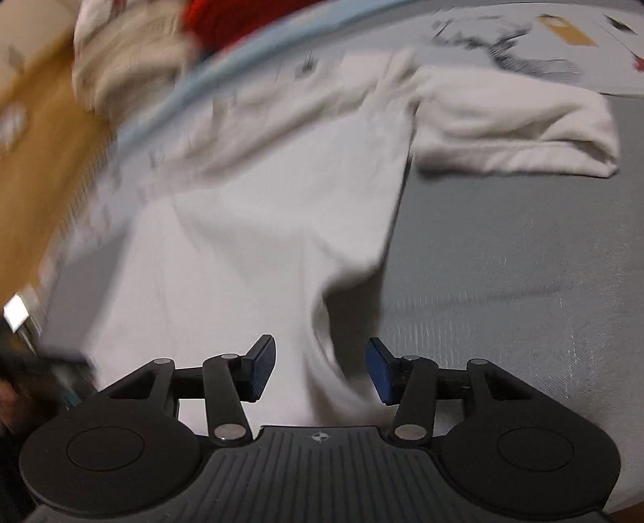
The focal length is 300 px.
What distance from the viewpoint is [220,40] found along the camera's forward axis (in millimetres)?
727

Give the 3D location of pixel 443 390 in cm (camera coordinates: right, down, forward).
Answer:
(3.6, 3.8, 8.0)

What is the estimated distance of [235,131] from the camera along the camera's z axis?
1.470ft

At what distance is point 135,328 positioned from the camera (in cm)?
37.0

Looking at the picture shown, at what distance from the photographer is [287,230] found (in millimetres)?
293

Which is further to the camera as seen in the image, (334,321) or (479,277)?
(334,321)

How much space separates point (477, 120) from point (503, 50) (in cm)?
20.2

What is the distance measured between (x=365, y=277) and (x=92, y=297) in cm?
59.2

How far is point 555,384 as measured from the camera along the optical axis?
143 millimetres

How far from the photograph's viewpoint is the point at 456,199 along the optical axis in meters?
0.238

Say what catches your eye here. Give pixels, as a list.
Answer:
- hem (324, 345)

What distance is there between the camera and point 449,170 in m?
0.253

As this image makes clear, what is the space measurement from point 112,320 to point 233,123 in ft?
1.268

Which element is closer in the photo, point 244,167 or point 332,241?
point 332,241

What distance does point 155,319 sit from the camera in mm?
356

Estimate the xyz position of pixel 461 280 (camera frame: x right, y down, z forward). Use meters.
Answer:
(0.102, 0.013, 0.208)

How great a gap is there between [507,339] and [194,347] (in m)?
0.291

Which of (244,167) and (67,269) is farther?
(67,269)
